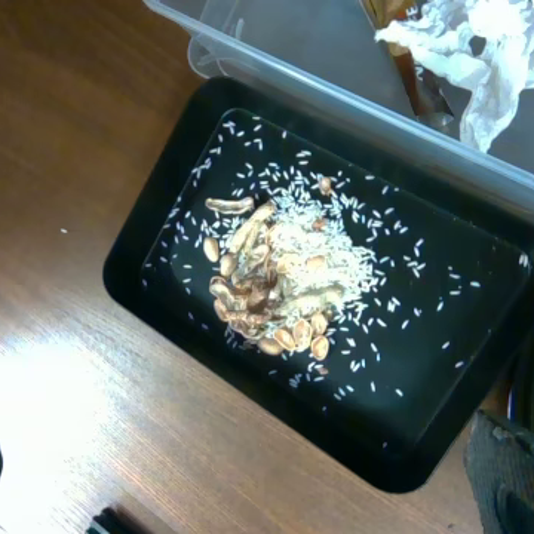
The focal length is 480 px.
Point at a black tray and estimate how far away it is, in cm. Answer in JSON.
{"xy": [389, 429], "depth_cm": 33.9}
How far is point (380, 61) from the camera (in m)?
0.35
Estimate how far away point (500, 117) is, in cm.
28.2
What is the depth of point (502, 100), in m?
0.28
